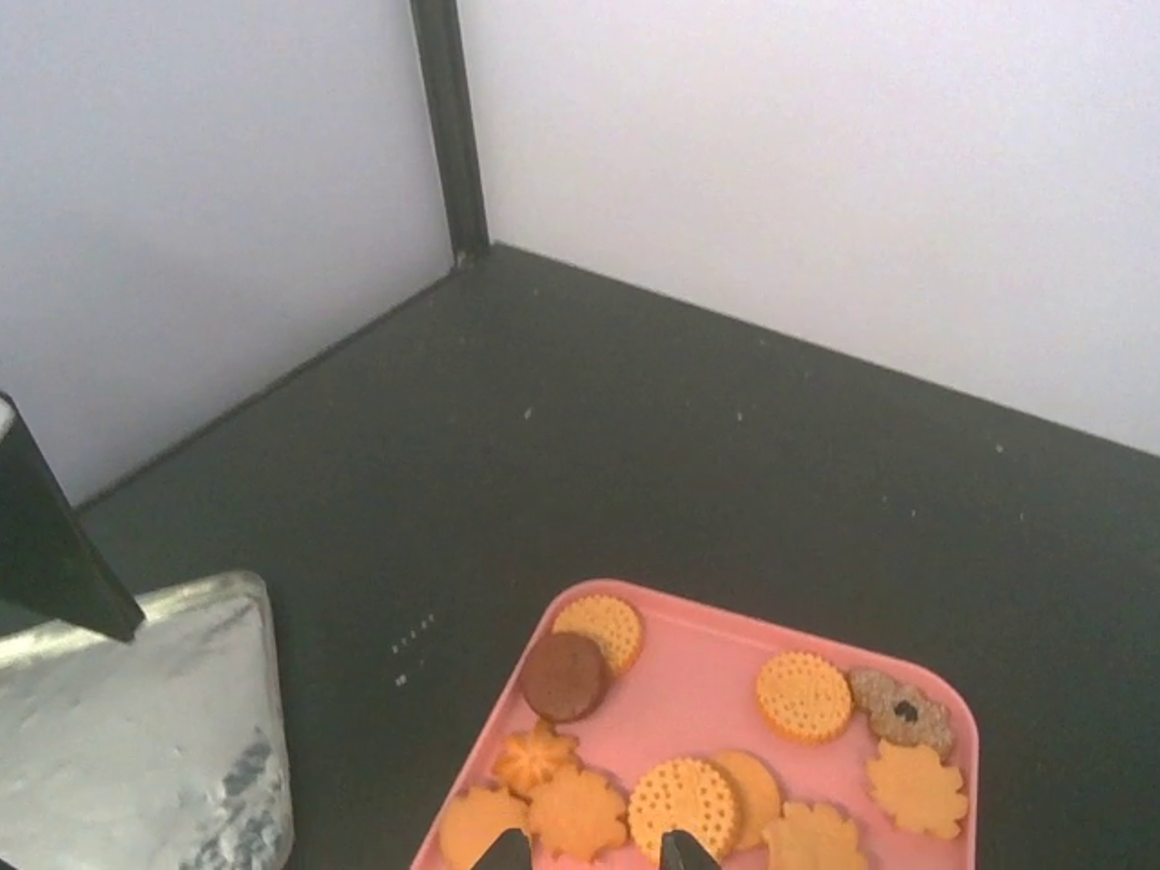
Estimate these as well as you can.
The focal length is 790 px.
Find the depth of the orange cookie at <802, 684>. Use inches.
15.3 in
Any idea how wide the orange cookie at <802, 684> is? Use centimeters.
4.6 cm
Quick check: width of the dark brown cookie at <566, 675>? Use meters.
0.044 m
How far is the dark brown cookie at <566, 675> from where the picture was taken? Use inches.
15.2 in
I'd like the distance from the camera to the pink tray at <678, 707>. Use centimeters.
39.4 cm
